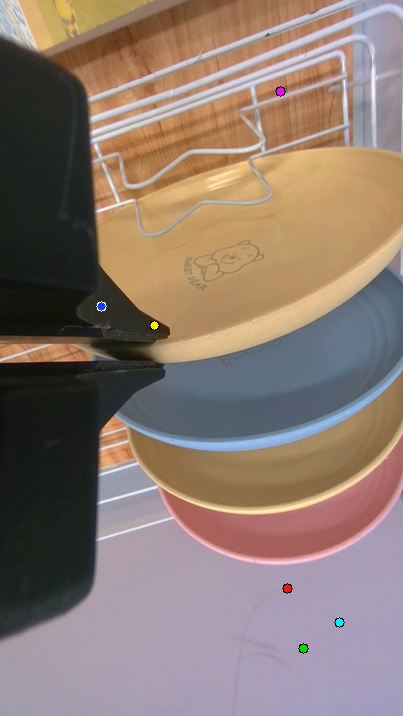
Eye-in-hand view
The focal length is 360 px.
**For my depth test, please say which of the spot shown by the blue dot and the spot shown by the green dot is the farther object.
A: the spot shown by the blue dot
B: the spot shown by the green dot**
B

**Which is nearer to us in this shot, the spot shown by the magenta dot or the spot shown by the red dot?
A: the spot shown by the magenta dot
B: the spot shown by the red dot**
A

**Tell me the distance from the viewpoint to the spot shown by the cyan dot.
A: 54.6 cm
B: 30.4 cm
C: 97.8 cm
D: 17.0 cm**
B

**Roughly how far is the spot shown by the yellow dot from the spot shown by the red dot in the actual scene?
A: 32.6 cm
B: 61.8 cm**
A

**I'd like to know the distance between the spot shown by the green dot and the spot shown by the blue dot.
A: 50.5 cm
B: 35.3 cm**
B

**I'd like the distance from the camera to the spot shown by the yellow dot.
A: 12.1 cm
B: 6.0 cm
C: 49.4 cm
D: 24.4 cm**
A

